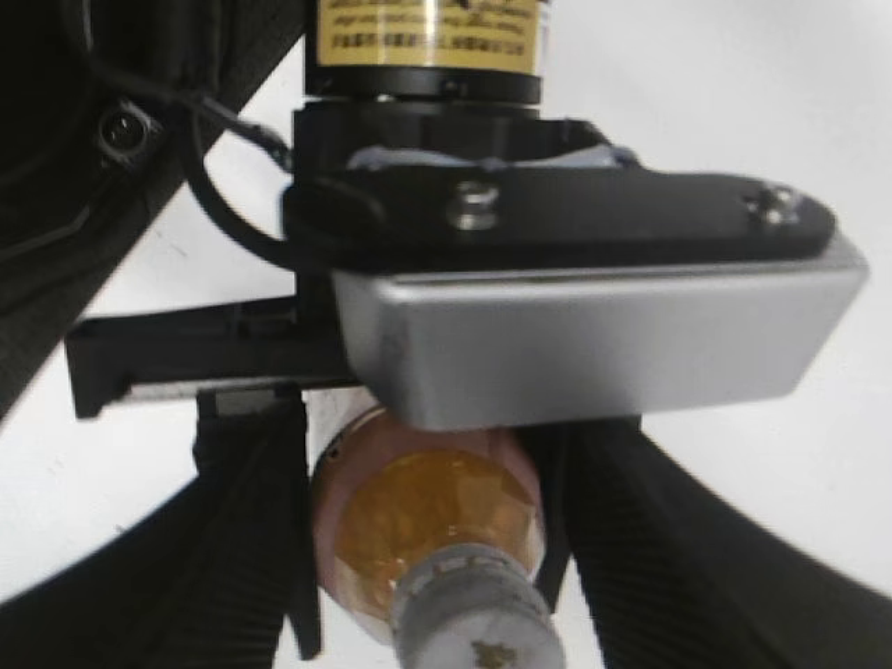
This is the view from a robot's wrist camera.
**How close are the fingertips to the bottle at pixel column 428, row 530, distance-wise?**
Something like 2.2 cm.

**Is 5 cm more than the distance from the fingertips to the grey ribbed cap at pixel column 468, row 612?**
yes

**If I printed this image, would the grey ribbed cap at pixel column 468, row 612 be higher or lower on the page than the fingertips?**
In the image, the grey ribbed cap at pixel column 468, row 612 appears lower than the fingertips.

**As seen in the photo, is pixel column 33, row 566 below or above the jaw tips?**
In the photo, pixel column 33, row 566 is below the jaw tips.

